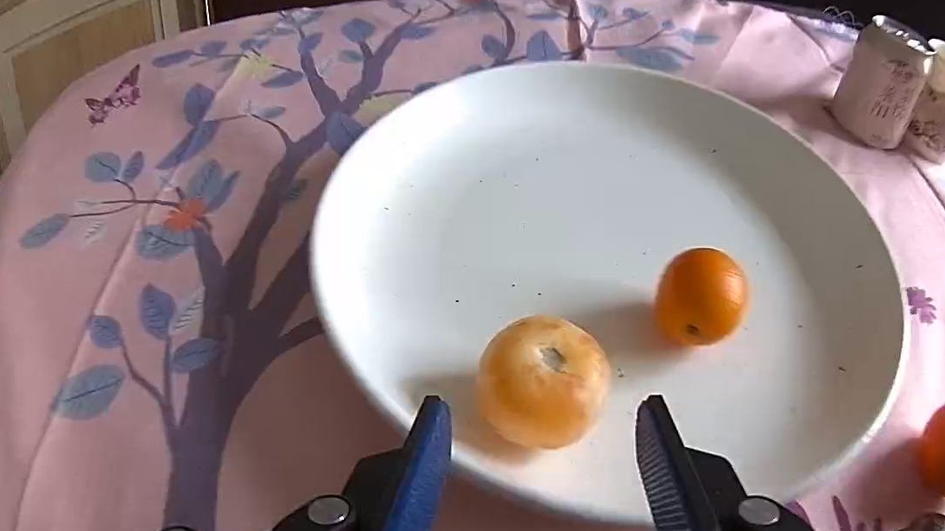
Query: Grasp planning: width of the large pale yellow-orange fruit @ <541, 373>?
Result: around 0.039m
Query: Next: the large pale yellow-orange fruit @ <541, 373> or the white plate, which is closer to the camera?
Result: the large pale yellow-orange fruit
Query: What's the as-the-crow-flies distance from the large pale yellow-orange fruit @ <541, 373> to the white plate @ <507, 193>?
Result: around 0.127m
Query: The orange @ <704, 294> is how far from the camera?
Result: around 0.185m
